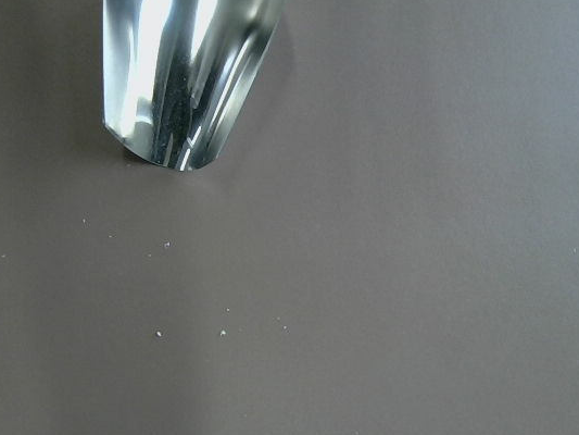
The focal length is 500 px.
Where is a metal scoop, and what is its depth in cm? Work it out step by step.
Position in the image: (186, 39)
Endpoints: (104, 73), (255, 73)
Apparent span = 255 - 104 = 151 px
Physical span ≈ 8.4 cm
Distance from the camera = focal length * physical span / apparent span = 500 * 8.4 / 151 = 27.8 cm
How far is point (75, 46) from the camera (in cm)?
30.7
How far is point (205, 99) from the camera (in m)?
0.288
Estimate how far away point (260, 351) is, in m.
0.311
